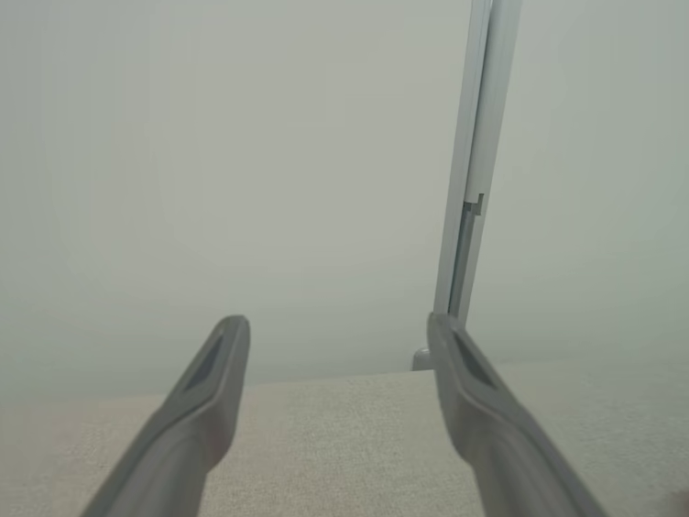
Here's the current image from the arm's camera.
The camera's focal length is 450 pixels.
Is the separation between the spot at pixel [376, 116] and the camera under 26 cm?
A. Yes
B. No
B. No
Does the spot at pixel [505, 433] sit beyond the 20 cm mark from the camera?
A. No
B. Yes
A. No
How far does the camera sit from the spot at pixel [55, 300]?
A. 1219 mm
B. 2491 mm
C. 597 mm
C. 597 mm
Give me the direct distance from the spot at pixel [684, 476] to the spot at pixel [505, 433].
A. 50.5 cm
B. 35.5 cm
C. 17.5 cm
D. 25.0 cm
B. 35.5 cm
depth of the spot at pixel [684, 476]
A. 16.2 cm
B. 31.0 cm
B. 31.0 cm
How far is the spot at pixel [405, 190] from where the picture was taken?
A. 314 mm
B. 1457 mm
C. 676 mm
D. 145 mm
C. 676 mm
